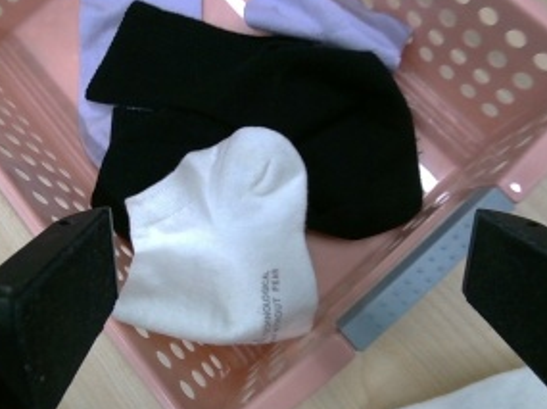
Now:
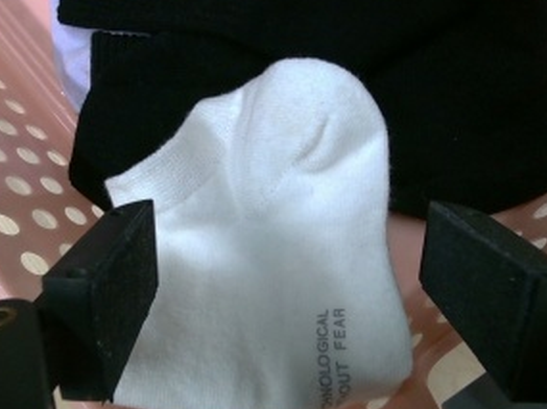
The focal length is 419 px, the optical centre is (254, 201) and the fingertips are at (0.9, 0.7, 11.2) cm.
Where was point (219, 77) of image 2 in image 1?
[201, 138]
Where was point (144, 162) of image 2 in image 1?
[151, 188]
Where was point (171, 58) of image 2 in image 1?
[169, 125]
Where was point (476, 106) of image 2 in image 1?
[366, 162]
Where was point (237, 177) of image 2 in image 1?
[213, 198]
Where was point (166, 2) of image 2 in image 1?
[166, 90]
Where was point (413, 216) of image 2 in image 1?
[330, 233]
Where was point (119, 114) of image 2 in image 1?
[132, 159]
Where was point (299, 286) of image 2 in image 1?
[252, 260]
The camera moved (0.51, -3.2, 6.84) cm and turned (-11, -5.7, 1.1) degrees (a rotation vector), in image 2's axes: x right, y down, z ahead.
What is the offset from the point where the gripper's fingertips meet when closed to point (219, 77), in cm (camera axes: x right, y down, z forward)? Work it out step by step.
Match in image 1: (201, 138)
Lens distortion: small
Without the rotation = (201, 138) rotated by (11, 5.7, -1.1) degrees = (239, 54)
Disparity in y = 54 - 77 = -23 px
Pixels from centre = 54 - 201 = -147 px
Depth = (focal length × move down - pixels from centre × move ahead) / disparity = (419 × (-3.2) - (-147) × 6.84) / (-23) = (-1340.8 - (-1005.48)) / (-23) = -335.32 / (-23) = 14.6 cm
Right of the camera = (x - centre x) × depth / focal length = (219 - 254) × 14.6 / 419 = -1.2 cm
Down from the camera = (y - centre y) × depth / focal length = (77 - 201) × 14.6 / 419 = -4.3 cm
From the fingertips = (right, down, depth) - fingertips = (-1.2, -4.3, 14.6) - (0.9, 0.7, 11.2) = (-2.1, -5.0, 3.4) cm
Between the fingers? no
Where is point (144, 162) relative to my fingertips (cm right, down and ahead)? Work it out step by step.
Match in image 1: (151, 188)
Lens distortion: small
Without the rotation = (151, 188) rotated by (11, 5.7, -1.1) degrees = (191, 109)
Disparity in y = 109 - 162 = -53 px
Pixels from centre = 109 - 201 = -92 px
Depth = (focal length × move down - pixels from centre × move ahead) / disparity = (419 × (-3.2) - (-92) × 6.84) / (-53) = (-1340.8 - (-629.28)) / (-53) = -711.52 / (-53) = 13.4 cm
Right of the camera = (x - centre x) × depth / focal length = (144 - 254) × 13.4 / 419 = -3.5 cm
Down from the camera = (y - centre y) × depth / focal length = (162 - 201) × 13.4 / 419 = -1.2 cm
From the fingertips = (right, down, depth) - fingertips = (-3.5, -1.2, 13.4) - (0.9, 0.7, 11.2) = (-4.4, -1.9, 2.2) cm
Between the fingers? no
